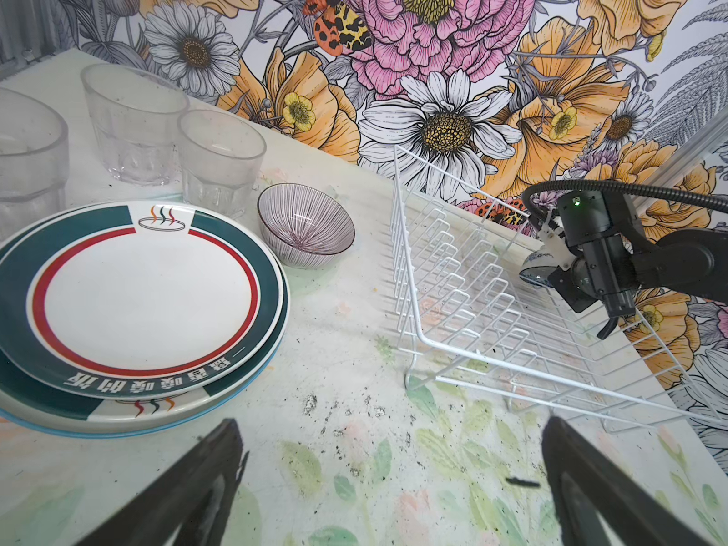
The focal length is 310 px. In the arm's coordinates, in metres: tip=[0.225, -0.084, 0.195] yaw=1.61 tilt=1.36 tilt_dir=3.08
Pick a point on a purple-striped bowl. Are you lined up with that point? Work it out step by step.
Purple-striped bowl: at (306, 226)
Going straight down, the gripper lands: below the picture
Offset right in the picture ≈ -0.041 m
Offset up in the picture ≈ 0.296 m
Picture right, in the arm's axes = (cos(yaw), sin(yaw)) = (cos(1.61), sin(1.61)) = (-0.039, 0.999)
Picture up, in the arm's axes = (-sin(yaw), cos(yaw)) = (-0.999, -0.039)
Move = offset right × picture right + offset up × picture up = -0.041 × (-0.039, 0.999) + 0.296 × (-0.999, -0.039) = (-0.294, -0.053) m
Goal = tip + move = (0.225, -0.084) + (-0.294, -0.053) = (-0.069, -0.137) m
Length of the move = √((-0.294)² + (-0.053)²) = 0.299 m
Lined up (within 0.02 m)? 0.299 ≥ 0.02, so no
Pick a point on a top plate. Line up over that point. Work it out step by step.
Top plate: at (136, 296)
Going straight down, the gripper lands: below the picture
Offset right in the picture ≈ -0.144 m
Offset up in the picture ≈ 0.132 m
Picture right, in the arm's axes = (cos(yaw), sin(yaw)) = (cos(1.61), sin(1.61)) = (-0.039, 0.999)
Picture up, in the arm's axes = (-sin(yaw), cos(yaw)) = (-0.999, -0.039)
Move = offset right × picture right + offset up × picture up = -0.144 × (-0.039, 0.999) + 0.132 × (-0.999, -0.039) = (-0.126, -0.149) m
Goal = tip + move = (0.225, -0.084) + (-0.126, -0.149) = (0.099, -0.233) m
Length of the move = √((-0.126)² + (-0.149)²) = 0.195 m
Lined up before moving (within 0.02 m)? 0.195 ≥ 0.02, so no
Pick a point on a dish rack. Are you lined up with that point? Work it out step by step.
Dish rack: at (491, 334)
Going straight down, the gripper lands: below the picture
Offset right in the picture ≈ 0.266 m
Offset up in the picture ≈ 0.254 m
Picture right, in the arm's axes = (cos(yaw), sin(yaw)) = (cos(1.61), sin(1.61)) = (-0.039, 0.999)
Picture up, in the arm's axes = (-sin(yaw), cos(yaw)) = (-0.999, -0.039)
Move = offset right × picture right + offset up × picture up = 0.266 × (-0.039, 0.999) + 0.254 × (-0.999, -0.039) = (-0.264, 0.256) m
Goal = tip + move = (0.225, -0.084) + (-0.264, 0.256) = (-0.039, 0.172) m
Length of the move = √((-0.264)² + 0.256²) = 0.368 m
Lined up (within 0.02 m)? 0.368 ≥ 0.02, so no
